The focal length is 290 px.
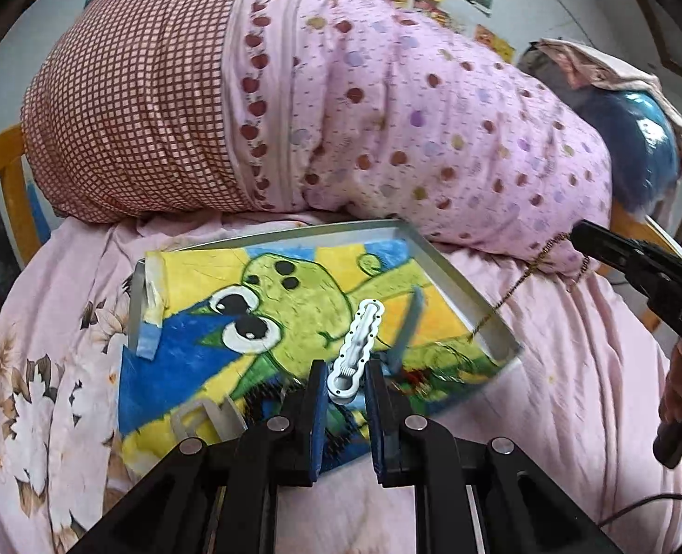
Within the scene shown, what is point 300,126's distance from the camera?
0.877ft

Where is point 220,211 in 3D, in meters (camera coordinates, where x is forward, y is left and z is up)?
(0.381, 0.174, 0.097)

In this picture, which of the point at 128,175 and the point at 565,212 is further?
the point at 565,212

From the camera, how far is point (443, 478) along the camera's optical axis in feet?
0.169

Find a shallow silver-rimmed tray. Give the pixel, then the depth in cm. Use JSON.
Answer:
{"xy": [462, 279], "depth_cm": 32.6}

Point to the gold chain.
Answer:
(508, 295)

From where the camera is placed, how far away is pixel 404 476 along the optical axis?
61mm

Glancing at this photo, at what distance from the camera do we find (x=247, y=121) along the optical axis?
24.7cm

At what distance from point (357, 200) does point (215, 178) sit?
0.176 metres

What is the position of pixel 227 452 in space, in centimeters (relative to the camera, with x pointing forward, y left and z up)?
(6.5, 3.3, -4.9)

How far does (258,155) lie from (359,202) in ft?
0.460

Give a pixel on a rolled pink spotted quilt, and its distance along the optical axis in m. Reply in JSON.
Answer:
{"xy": [397, 111], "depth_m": 0.271}

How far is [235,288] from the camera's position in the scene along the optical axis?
286mm

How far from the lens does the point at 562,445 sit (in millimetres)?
191

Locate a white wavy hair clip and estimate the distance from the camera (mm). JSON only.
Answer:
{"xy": [359, 339], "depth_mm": 131}

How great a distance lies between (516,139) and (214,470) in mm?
443

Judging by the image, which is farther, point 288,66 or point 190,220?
point 190,220

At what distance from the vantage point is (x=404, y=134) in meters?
0.289

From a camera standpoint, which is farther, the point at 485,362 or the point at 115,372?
the point at 485,362

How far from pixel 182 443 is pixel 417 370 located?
0.227 m

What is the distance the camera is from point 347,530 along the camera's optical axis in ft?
0.439
